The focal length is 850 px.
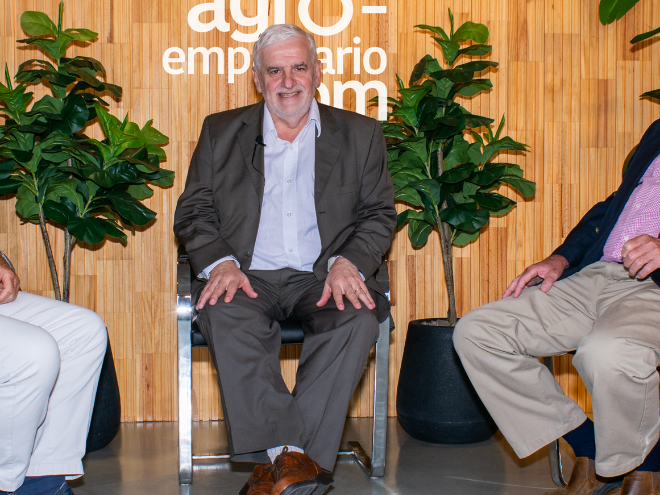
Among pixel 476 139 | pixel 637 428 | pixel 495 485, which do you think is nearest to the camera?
pixel 637 428

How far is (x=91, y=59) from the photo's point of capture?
3.11 m

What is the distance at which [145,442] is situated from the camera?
3.22m

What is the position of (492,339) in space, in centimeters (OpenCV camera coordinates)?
(46, 26, 247)

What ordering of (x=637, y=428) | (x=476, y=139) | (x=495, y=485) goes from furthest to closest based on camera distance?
(x=476, y=139) → (x=495, y=485) → (x=637, y=428)

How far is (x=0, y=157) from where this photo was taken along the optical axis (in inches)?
122

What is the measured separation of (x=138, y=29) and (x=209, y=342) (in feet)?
5.10

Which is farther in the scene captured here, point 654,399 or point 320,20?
point 320,20

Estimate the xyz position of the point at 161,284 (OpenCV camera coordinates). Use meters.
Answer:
(-0.71, 0.16, 3.54)

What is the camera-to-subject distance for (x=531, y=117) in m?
3.72

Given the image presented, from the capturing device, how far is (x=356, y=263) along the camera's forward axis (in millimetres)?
2713

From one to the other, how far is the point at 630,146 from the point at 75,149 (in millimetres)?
2365

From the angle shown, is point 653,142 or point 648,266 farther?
point 653,142

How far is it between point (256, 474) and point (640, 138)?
7.80 ft

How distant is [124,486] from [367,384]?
1.26 metres

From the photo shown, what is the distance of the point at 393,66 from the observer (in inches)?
143

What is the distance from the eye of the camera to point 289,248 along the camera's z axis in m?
2.83

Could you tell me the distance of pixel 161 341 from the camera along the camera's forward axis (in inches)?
140

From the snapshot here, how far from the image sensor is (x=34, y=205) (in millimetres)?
3121

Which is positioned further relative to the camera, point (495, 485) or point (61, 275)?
point (61, 275)

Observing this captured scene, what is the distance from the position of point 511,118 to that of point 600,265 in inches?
47.9

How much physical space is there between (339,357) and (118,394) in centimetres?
111

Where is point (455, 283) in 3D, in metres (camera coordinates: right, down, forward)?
(0.54, 0.16, 3.75)
